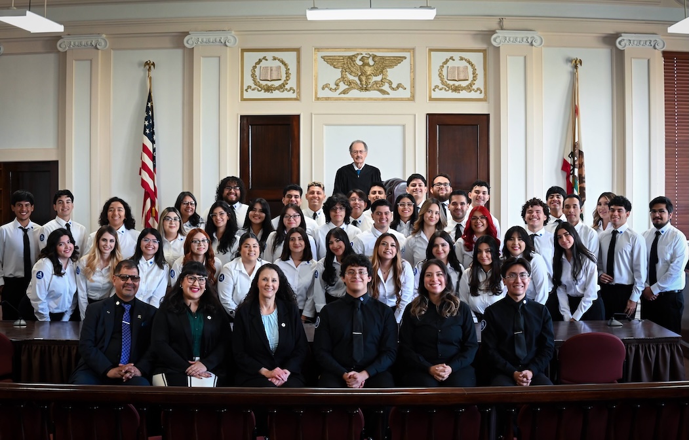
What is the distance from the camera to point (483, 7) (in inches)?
303

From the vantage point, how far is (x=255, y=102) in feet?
25.6

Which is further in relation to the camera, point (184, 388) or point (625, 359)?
point (625, 359)

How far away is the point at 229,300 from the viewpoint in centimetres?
445

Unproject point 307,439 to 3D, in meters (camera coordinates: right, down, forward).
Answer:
(-0.15, 0.85, 2.38)

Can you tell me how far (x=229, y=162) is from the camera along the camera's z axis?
7.80 m

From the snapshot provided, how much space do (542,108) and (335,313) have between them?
5.17 m

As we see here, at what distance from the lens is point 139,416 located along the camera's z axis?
2.47 metres

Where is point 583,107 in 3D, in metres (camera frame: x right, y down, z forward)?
(3.07, -1.45, 7.85)

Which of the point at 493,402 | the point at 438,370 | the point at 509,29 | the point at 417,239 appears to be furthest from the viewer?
the point at 509,29

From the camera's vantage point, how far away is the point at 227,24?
777cm

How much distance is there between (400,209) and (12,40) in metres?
6.03

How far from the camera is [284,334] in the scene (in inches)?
150

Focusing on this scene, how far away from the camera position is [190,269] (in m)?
3.82

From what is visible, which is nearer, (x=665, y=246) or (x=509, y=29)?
(x=665, y=246)

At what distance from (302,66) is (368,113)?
1028 mm

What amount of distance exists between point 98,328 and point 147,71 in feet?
16.2

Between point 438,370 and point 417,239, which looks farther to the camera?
point 417,239

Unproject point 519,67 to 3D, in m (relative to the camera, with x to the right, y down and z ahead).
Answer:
(2.21, -1.94, 7.73)

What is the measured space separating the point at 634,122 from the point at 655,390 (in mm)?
6359

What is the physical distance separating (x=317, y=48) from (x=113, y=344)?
5.05 meters

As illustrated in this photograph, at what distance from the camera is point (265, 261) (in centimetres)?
490

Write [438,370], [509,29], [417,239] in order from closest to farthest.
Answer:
[438,370] → [417,239] → [509,29]
